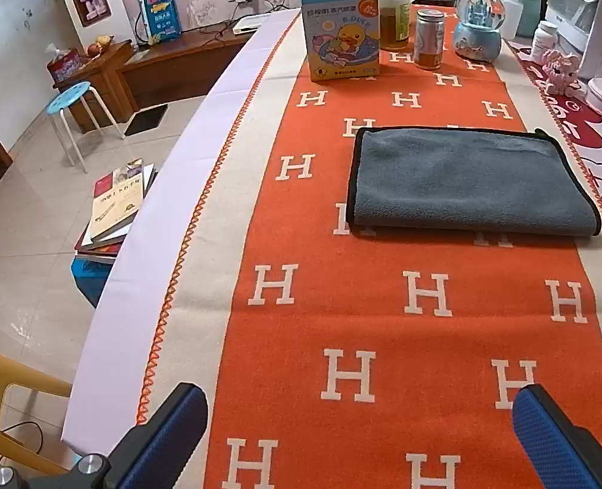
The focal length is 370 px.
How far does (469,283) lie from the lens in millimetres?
327

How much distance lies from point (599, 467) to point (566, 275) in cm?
33.5

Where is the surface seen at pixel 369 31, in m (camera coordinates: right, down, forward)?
(0.100, -0.358, 0.530)

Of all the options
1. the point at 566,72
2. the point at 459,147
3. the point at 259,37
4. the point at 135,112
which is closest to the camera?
the point at 459,147

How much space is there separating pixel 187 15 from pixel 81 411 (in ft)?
8.488

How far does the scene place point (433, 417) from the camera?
0.852ft

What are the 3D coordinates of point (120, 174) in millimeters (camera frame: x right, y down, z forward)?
(-469, -187, 853)

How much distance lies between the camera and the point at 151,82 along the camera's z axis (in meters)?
2.159

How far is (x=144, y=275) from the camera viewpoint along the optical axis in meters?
0.403

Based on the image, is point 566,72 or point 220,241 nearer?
point 220,241

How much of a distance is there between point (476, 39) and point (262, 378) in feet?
2.277

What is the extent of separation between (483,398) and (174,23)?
2.671m

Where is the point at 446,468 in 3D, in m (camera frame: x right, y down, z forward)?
(0.110, 0.176, 0.231)

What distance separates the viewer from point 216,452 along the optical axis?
271 mm

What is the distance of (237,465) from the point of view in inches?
10.32

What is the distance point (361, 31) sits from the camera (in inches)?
20.80

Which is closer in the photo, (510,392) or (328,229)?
(510,392)

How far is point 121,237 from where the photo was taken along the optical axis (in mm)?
733

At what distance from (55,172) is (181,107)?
1.004 metres

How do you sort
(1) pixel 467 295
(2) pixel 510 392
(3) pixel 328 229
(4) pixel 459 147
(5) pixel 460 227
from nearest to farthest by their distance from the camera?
1. (2) pixel 510 392
2. (1) pixel 467 295
3. (5) pixel 460 227
4. (3) pixel 328 229
5. (4) pixel 459 147

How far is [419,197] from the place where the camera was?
38.1cm

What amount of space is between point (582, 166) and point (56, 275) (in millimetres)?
1971

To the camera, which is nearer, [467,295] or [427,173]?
[467,295]
